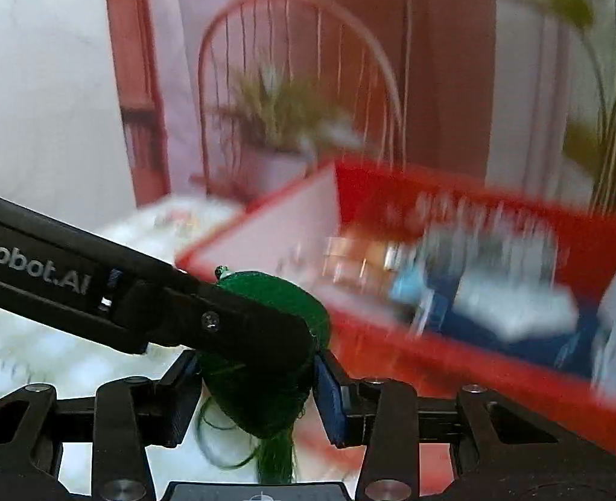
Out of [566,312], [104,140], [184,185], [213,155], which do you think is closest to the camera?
[566,312]

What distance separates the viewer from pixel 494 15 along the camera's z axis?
42.8 cm

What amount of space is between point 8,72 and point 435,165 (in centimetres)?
105.9

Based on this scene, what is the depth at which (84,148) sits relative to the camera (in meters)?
1.114

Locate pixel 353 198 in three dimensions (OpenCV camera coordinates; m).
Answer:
(0.046, -0.052, 0.452)

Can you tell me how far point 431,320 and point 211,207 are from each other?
465mm

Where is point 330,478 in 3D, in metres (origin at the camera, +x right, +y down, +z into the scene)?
(0.018, 0.153, 0.279)

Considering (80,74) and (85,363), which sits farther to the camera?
(80,74)

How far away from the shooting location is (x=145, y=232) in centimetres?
59.4

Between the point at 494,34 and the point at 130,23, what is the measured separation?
29.39 inches

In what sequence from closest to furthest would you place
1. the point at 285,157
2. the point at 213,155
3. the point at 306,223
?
the point at 306,223, the point at 285,157, the point at 213,155

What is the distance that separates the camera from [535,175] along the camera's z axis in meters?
0.504

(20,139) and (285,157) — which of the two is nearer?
(285,157)

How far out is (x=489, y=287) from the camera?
1.029 ft

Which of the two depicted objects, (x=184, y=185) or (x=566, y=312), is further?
(x=184, y=185)

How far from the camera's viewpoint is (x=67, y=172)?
3.652ft

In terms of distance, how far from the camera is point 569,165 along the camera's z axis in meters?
0.471

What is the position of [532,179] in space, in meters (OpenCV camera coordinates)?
(0.281, -0.087, 0.509)

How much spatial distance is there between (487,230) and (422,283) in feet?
0.363

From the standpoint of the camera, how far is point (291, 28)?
1.932ft

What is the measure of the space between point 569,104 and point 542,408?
1.301 ft

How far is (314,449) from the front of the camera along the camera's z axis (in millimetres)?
293

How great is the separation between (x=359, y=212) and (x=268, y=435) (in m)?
0.341
